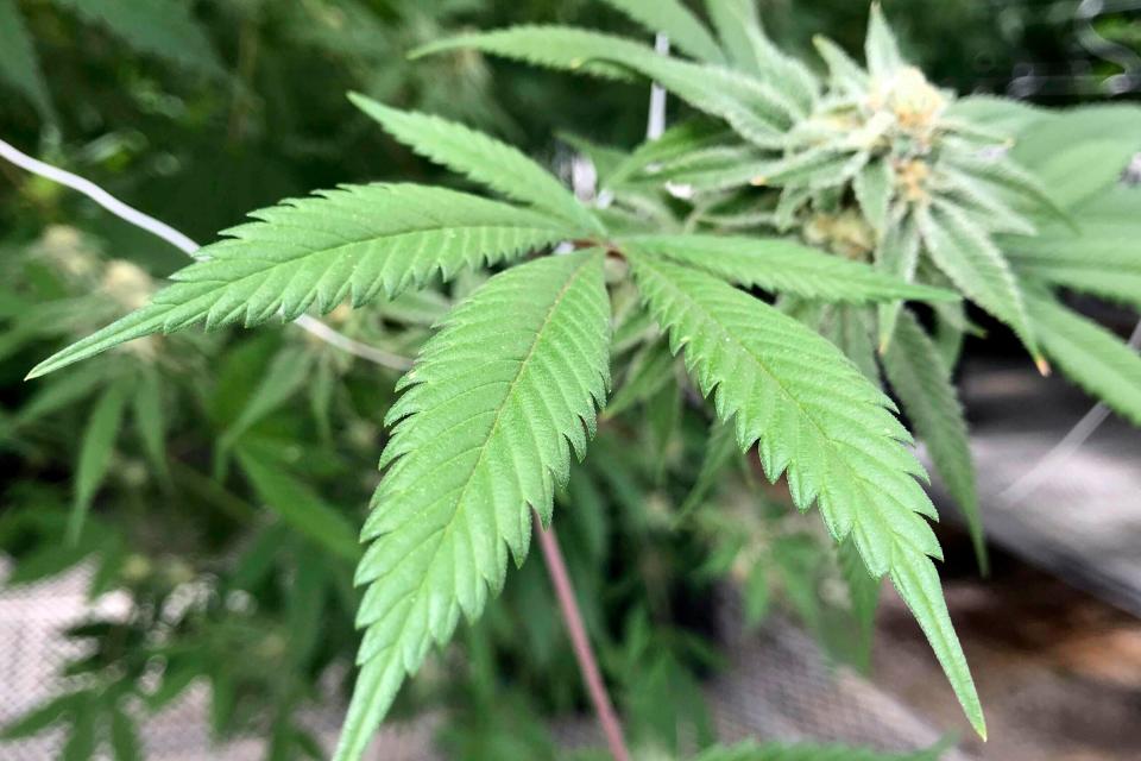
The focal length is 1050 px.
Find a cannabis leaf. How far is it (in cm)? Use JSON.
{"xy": [328, 260], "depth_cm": 17.7}
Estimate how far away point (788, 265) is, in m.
0.202
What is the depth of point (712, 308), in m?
0.186
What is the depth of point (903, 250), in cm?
22.6
